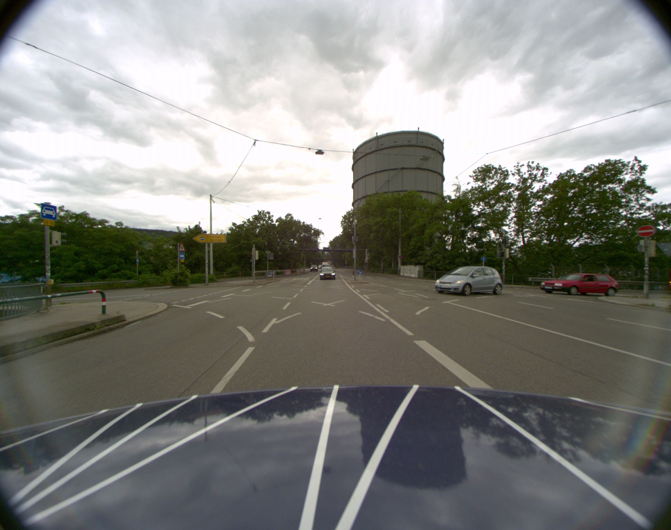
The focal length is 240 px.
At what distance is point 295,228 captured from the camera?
172 ft

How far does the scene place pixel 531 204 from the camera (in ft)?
102

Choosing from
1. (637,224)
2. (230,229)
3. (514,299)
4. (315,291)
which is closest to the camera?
(514,299)

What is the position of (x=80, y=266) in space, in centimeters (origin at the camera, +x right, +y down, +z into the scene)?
(-2425, -12, 2227)

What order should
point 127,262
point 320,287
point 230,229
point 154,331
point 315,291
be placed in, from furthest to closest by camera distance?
point 230,229 → point 127,262 → point 320,287 → point 315,291 → point 154,331

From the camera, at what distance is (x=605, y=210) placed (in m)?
23.6

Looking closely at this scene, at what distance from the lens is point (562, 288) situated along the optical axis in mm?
14940

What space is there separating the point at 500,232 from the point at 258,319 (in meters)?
31.9

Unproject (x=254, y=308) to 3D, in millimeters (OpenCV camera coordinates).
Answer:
(-3350, 1639, 9536)

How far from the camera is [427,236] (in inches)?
1068

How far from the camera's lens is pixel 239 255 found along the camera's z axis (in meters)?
38.9

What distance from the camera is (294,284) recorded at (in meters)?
21.9

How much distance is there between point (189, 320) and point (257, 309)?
2.31 m

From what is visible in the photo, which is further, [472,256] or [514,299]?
[472,256]

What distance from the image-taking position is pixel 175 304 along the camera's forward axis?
11.1 meters

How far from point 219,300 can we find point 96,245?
2589 centimetres

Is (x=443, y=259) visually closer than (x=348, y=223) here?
Yes

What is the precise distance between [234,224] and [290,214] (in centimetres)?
1516

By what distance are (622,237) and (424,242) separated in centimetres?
1852

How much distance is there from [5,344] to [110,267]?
26.0m

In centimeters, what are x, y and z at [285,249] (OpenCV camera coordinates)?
(-1173, -415, 5377)

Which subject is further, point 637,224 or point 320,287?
point 637,224

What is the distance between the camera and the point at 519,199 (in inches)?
1284
